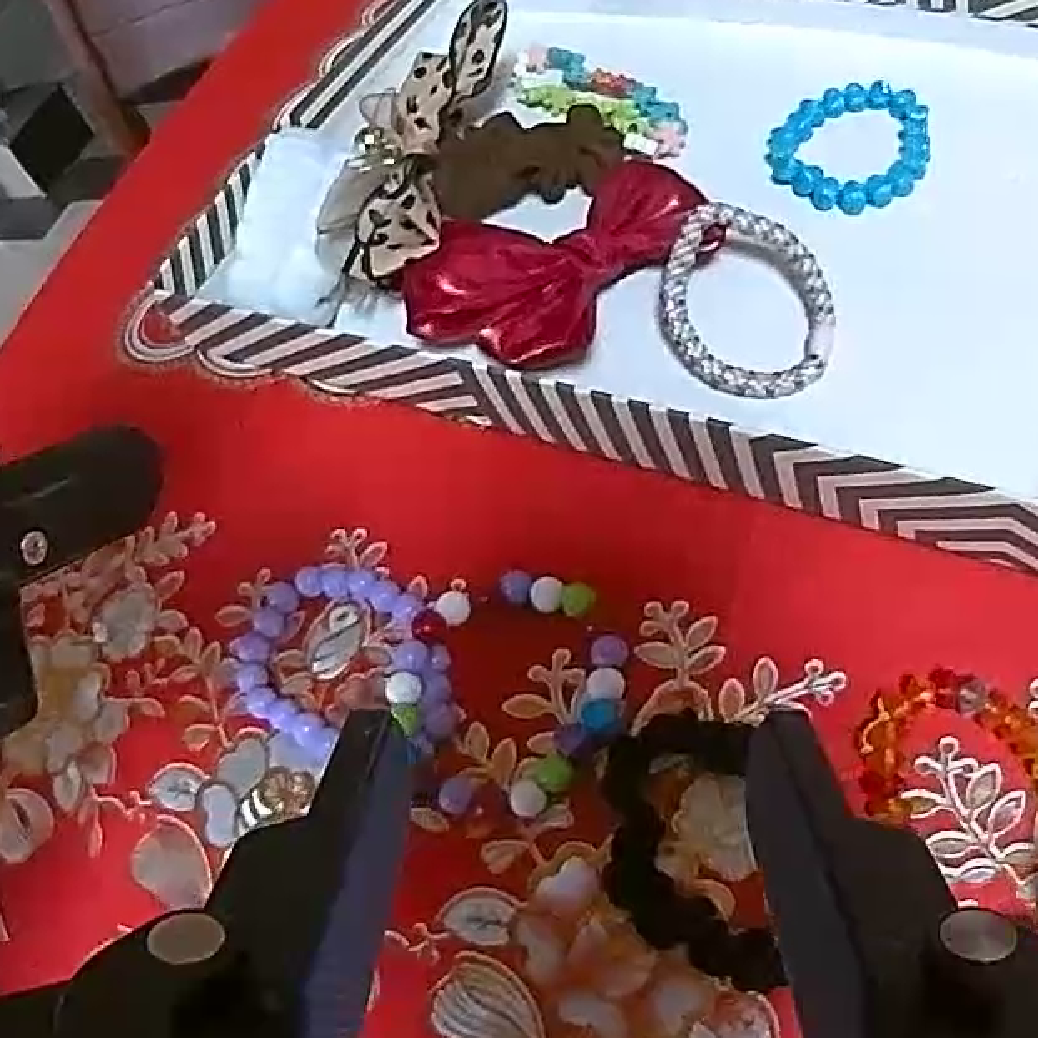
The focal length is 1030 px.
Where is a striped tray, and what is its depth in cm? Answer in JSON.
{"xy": [861, 0], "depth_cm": 36.6}
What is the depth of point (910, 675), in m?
0.24
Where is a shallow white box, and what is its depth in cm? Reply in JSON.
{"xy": [972, 414], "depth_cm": 27.5}
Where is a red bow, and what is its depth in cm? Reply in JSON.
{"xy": [509, 294], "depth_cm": 31.7}
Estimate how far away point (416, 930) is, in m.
0.24
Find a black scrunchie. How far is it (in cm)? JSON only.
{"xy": [676, 918], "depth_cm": 22.3}
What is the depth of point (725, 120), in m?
0.37
